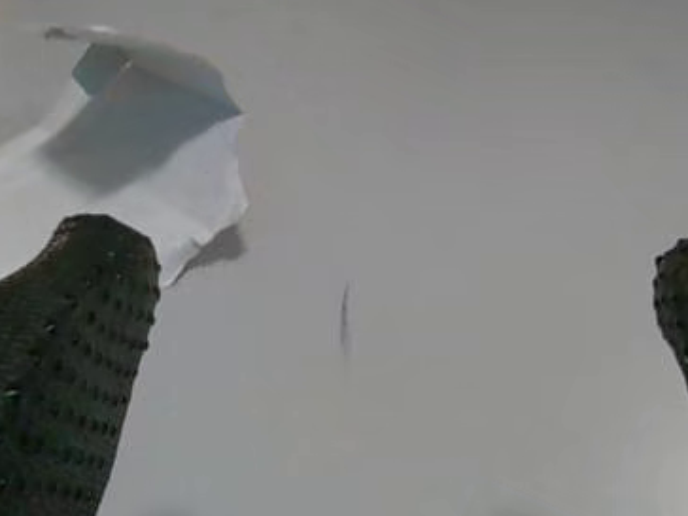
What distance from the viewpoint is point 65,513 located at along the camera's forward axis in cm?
7.6

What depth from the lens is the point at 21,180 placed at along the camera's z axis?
0.913ft

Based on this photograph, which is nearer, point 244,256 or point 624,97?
point 244,256

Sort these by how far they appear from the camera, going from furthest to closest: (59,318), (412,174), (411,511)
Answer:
(412,174) > (411,511) > (59,318)

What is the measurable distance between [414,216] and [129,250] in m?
0.19

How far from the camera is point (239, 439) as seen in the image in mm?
190

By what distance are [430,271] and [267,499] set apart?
99 millimetres

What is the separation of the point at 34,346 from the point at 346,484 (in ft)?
0.40

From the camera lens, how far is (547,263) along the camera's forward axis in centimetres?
25.5

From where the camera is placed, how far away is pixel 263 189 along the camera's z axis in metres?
0.28

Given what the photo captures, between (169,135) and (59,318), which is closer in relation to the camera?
(59,318)

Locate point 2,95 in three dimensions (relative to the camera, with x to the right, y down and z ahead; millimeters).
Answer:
(-150, -72, 335)

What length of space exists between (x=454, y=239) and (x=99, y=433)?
0.19 meters

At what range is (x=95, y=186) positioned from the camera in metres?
0.28

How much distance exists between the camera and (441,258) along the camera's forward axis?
25.6cm

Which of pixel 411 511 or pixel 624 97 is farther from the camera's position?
pixel 624 97

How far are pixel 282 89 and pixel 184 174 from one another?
0.10 meters

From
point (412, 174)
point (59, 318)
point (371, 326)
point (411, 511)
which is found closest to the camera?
point (59, 318)

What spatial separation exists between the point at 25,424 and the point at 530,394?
161 millimetres

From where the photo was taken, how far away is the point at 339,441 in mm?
191

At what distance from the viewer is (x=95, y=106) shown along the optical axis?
0.978 ft

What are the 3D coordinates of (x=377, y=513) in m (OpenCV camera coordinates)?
(0.007, 0.057, 0.176)

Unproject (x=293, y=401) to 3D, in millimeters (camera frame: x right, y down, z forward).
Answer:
(-13, 37, 201)
